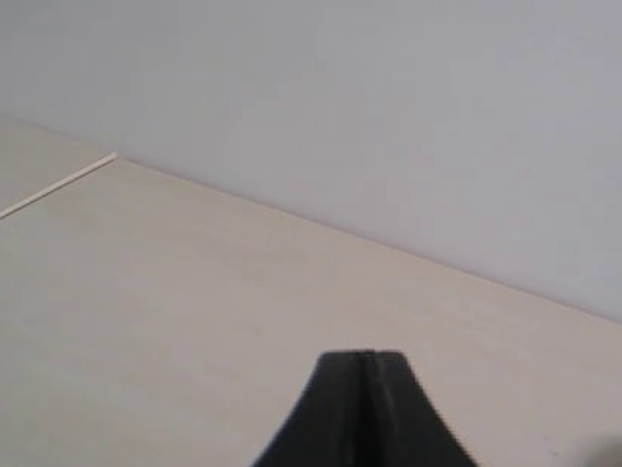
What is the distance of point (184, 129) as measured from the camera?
727 mm

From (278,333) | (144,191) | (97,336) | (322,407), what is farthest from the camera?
(144,191)

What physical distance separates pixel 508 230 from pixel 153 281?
0.319 meters

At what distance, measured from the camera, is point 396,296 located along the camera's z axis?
633mm

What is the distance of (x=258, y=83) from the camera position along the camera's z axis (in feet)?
2.234

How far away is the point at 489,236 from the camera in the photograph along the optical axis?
682 millimetres

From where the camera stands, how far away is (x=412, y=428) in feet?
0.298

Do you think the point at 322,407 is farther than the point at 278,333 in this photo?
No

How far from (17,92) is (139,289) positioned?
325 mm

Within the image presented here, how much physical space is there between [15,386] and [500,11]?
439 millimetres

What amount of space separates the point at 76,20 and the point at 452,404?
0.488 m

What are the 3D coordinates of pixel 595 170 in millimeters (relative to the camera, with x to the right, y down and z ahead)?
(243, -54, 622)

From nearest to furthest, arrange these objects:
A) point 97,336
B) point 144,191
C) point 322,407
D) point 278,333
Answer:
1. point 322,407
2. point 97,336
3. point 278,333
4. point 144,191

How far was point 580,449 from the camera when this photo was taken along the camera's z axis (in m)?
0.497

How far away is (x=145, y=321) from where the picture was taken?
521 millimetres

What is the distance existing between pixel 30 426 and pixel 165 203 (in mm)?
313

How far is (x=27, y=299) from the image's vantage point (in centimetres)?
51.5

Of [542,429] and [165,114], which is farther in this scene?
[165,114]

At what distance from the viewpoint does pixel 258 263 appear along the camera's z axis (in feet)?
2.066

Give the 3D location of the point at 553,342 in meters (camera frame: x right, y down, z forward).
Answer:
(0.206, 0.092, 0.624)

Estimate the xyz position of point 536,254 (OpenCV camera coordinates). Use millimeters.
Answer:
(208, 20, 675)

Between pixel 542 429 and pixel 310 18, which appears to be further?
pixel 310 18

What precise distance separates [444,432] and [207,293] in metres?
0.489
